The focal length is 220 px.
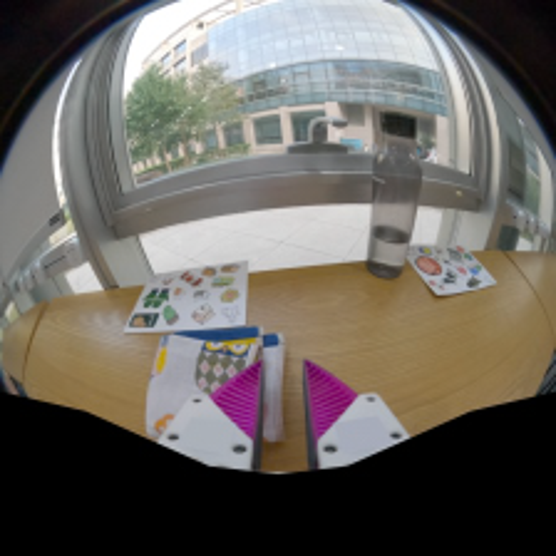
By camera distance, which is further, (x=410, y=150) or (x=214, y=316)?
(x=214, y=316)

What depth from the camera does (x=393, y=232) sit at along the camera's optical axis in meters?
0.28

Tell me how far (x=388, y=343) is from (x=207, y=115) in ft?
1.53

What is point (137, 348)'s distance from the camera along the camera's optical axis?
260 mm

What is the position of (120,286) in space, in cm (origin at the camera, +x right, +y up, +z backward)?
(-36.2, -2.1, -39.9)

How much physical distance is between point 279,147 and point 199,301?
11.85 inches

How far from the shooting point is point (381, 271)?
323 millimetres

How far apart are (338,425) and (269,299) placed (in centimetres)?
25.1

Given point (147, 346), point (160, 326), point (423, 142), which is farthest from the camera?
point (423, 142)

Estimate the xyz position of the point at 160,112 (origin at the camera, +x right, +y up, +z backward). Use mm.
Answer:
(-230, 319, -275)

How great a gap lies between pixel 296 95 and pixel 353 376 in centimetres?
43.9

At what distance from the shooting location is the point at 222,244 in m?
1.45

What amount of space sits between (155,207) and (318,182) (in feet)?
0.99

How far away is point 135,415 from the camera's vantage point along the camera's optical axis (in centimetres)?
17.5

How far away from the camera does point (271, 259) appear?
1.49 m

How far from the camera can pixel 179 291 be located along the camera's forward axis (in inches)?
13.83

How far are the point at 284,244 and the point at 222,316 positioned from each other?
1261 millimetres

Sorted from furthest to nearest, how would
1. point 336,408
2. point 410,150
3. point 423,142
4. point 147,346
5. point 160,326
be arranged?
point 423,142
point 160,326
point 147,346
point 410,150
point 336,408

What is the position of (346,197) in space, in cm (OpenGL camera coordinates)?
(12.5, 14.8, -37.0)

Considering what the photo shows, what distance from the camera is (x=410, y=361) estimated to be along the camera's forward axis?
0.21 metres

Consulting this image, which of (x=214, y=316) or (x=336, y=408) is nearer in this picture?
(x=336, y=408)

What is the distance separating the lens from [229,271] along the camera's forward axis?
0.38m

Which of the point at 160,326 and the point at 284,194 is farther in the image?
the point at 284,194
